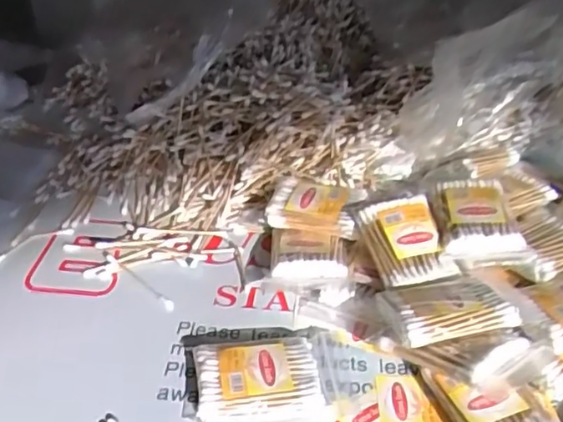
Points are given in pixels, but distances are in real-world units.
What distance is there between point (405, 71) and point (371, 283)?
0.904 ft

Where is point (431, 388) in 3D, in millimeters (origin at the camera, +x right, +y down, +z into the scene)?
(94, 112, 387)

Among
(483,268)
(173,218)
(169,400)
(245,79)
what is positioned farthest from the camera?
(245,79)

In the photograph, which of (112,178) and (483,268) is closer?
(483,268)

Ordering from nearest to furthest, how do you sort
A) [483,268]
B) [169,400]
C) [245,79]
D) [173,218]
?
[169,400], [483,268], [173,218], [245,79]

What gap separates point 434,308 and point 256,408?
0.417ft

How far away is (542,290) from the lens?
0.42 metres

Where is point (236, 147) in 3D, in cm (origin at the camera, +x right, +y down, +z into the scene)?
(-4.0, -5.7, 55.2)

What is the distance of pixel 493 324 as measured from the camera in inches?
15.34

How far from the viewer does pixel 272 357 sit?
1.283ft

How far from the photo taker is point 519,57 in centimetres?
56.3

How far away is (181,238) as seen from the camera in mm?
501

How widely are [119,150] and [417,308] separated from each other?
330 mm

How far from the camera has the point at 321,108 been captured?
1.878 feet

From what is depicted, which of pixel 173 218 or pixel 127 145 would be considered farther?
pixel 127 145

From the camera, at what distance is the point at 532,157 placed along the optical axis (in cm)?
60.0

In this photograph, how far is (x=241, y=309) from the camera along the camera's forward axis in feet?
1.47

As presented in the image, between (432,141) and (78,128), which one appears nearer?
(432,141)

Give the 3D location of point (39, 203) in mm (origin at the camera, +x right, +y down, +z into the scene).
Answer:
(-215, -7, 545)

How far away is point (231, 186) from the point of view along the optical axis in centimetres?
54.0

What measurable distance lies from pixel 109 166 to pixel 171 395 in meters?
0.27

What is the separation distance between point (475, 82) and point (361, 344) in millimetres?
283

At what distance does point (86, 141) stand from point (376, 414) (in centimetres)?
39.7
